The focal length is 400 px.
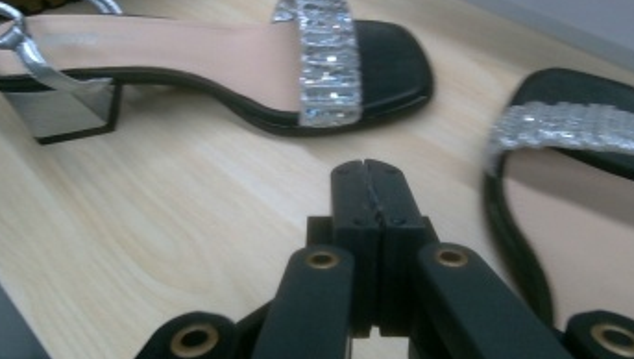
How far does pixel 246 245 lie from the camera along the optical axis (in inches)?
7.45

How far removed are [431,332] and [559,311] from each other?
10.1 centimetres

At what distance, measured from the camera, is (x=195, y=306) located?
0.176 m

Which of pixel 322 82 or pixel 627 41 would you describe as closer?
pixel 322 82

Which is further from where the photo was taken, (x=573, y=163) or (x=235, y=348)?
(x=573, y=163)

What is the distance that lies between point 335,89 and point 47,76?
0.457 ft

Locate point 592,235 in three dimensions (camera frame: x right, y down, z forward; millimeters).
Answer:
(108, 22, 155)

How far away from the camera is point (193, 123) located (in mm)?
233

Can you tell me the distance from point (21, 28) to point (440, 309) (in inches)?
8.90

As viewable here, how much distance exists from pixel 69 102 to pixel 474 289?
0.230 meters

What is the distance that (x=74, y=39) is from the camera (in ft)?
0.687

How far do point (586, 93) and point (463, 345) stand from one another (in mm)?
186

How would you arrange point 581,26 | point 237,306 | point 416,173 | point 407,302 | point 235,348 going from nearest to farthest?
1. point 235,348
2. point 407,302
3. point 237,306
4. point 416,173
5. point 581,26

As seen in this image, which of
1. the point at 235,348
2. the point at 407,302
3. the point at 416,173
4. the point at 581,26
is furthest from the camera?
the point at 581,26

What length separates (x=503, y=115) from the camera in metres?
0.185

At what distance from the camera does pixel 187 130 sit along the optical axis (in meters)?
0.231

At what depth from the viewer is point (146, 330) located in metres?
0.173

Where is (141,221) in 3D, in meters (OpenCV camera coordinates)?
(-0.087, 0.021, 0.202)

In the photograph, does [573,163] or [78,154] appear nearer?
[573,163]

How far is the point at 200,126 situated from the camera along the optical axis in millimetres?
232

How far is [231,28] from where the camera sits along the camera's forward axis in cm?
24.6

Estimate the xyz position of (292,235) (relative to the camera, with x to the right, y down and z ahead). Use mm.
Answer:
(-11, 26, 189)

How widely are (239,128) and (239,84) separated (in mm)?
25
